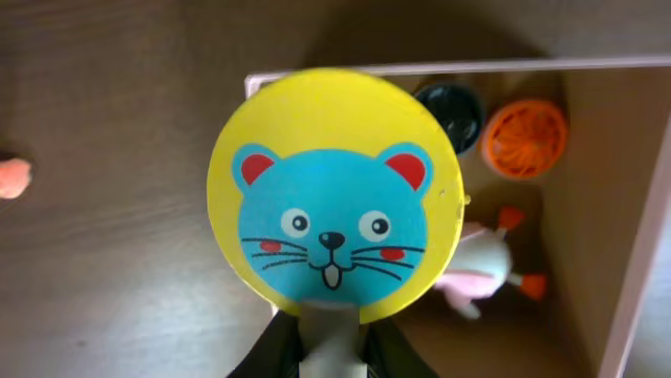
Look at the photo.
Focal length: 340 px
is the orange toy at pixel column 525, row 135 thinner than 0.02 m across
nope

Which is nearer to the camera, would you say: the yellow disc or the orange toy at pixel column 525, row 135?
the yellow disc

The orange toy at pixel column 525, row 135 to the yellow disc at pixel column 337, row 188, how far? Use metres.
0.20 m

